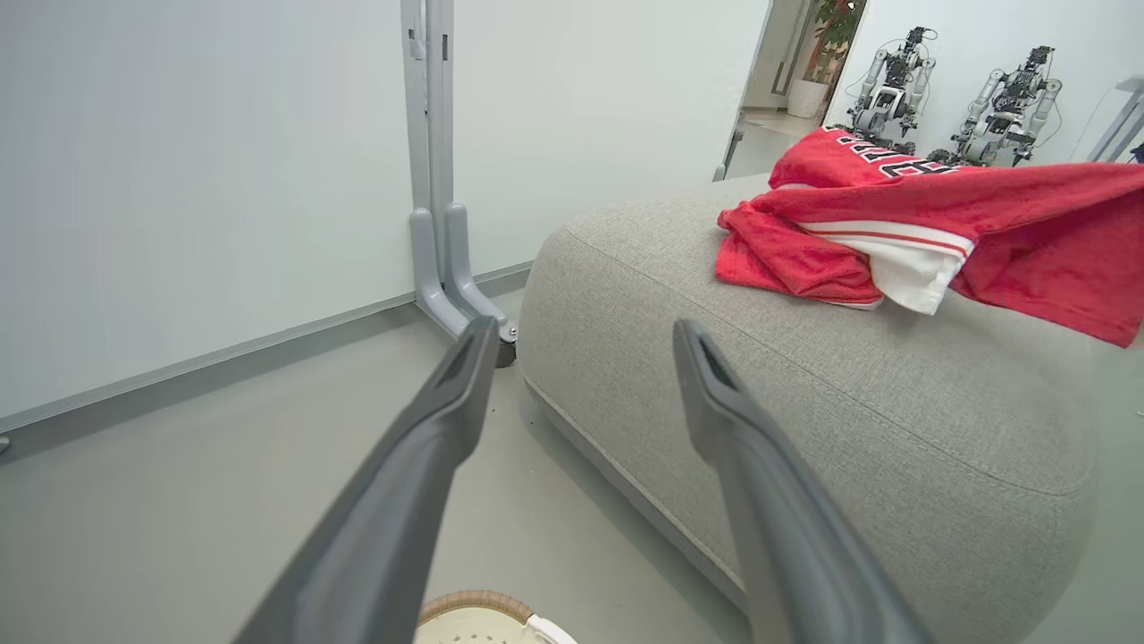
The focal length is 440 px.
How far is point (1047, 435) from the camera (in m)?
0.288
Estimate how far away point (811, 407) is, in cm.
32.8
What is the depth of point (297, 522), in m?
0.500
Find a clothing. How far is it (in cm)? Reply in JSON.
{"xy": [876, 224], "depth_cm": 34.5}
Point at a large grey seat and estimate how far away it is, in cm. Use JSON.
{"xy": [931, 412], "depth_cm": 30.1}
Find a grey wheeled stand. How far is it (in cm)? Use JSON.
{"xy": [450, 298], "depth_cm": 83.0}
